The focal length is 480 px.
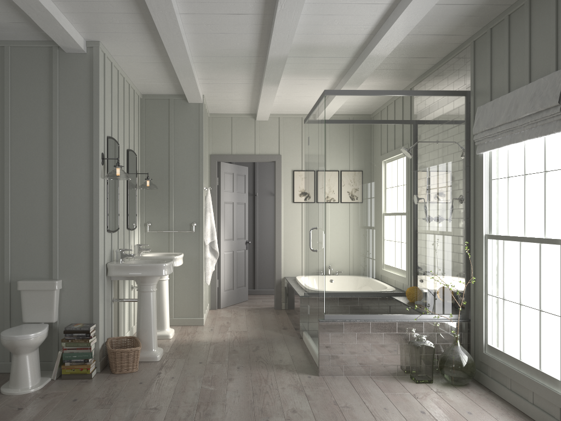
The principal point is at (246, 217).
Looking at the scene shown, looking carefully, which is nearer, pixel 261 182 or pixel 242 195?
pixel 242 195

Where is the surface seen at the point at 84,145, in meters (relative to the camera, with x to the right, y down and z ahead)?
(-1.37, -0.61, 4.07)

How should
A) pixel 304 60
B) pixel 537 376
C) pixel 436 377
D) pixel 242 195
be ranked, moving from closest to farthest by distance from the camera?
pixel 537 376 < pixel 436 377 < pixel 304 60 < pixel 242 195

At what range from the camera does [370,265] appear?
4.02 meters

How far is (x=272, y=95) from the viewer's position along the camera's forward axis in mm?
5484

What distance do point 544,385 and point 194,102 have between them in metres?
4.45

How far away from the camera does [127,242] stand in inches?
203

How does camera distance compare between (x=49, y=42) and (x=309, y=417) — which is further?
(x=49, y=42)

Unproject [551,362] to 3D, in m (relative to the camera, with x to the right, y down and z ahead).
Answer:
(1.88, 0.89, 2.98)

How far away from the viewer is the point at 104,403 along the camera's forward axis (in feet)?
11.1

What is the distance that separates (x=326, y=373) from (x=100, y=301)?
6.49 ft

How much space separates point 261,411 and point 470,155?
260cm

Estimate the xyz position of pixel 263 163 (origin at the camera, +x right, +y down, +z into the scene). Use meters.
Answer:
(0.29, -0.93, 8.20)

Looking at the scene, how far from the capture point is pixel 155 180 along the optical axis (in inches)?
230

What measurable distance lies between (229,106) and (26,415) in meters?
4.46

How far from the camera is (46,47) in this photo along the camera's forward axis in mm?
4064

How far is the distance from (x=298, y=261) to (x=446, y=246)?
119 inches

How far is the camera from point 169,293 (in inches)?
230

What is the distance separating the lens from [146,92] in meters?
5.75

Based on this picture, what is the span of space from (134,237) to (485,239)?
3542mm

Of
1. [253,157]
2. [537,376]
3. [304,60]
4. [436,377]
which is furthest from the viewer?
[253,157]

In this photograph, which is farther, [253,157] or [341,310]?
[253,157]

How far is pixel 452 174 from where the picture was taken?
13.2ft
